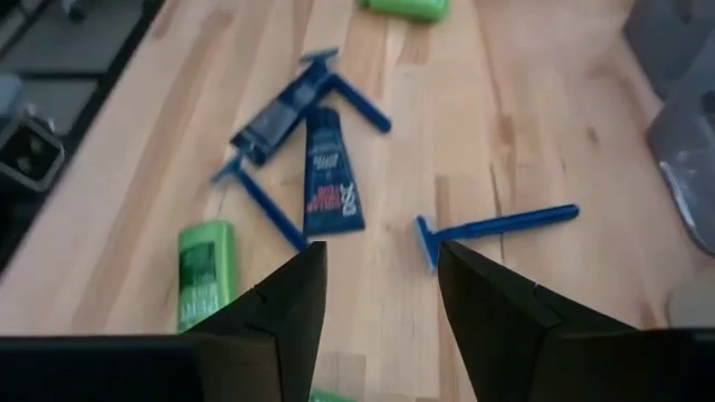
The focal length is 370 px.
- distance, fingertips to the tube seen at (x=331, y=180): 17 cm.
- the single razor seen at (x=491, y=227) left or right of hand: Right.
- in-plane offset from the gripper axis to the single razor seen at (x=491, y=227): 8 cm to the right, 5 cm down.
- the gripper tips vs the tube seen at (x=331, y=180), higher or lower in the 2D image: Lower.
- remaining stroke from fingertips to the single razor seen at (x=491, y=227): 14 cm.
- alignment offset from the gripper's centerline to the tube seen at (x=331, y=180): 3 cm to the left, 3 cm down.
